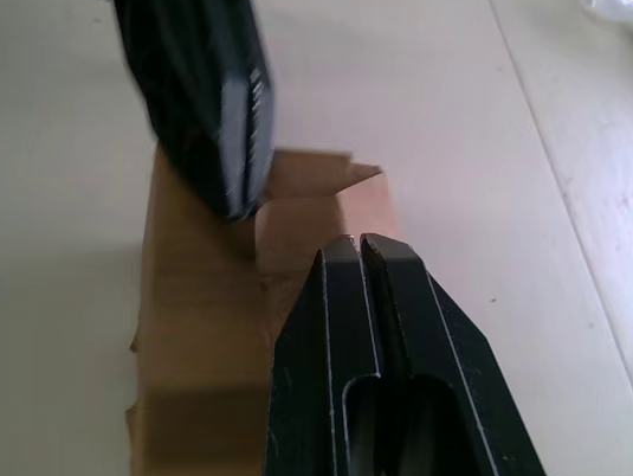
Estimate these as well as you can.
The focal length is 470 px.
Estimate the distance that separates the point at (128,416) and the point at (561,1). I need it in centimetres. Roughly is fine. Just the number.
38
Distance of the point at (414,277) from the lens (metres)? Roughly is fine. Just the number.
0.08
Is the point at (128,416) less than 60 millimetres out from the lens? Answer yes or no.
no
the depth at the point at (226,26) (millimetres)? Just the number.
104
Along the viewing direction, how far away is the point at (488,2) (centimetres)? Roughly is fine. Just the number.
31
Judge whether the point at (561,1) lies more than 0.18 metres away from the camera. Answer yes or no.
yes
